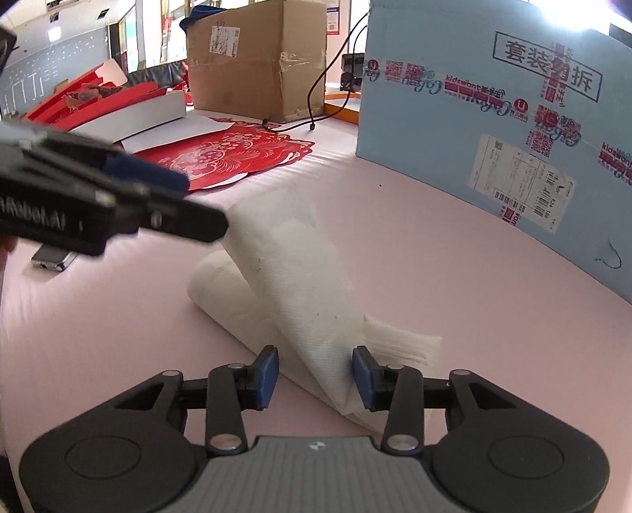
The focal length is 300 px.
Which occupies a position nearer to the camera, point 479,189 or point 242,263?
point 242,263

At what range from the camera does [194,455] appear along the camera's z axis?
0.155 feet

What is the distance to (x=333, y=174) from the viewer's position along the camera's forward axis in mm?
390

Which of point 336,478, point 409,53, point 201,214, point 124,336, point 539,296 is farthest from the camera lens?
point 409,53

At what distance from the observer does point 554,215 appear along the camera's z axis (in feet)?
0.885

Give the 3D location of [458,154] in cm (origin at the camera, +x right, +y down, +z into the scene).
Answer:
(17.6, -13.0, 33.0)

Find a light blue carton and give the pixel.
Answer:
[496, 117]

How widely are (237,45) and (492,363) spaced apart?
0.722 metres

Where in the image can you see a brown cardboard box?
[254,56]

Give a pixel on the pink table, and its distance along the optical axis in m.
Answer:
[476,318], 0.206 m

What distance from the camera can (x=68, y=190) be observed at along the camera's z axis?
2.84 inches

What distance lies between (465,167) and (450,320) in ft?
0.730

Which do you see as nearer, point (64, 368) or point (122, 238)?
point (64, 368)

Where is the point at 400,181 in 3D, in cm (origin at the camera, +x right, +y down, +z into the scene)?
(11.2, -10.2, 38.4)

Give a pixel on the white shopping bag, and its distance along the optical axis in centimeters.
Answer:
(290, 270), 12.5 centimeters

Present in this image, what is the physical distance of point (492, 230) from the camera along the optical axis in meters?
0.305

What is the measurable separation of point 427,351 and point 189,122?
68.2cm

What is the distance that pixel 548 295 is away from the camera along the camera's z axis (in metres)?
0.227

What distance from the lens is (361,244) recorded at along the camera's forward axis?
0.271 metres

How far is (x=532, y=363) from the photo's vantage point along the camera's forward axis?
0.172m

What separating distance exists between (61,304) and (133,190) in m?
0.210
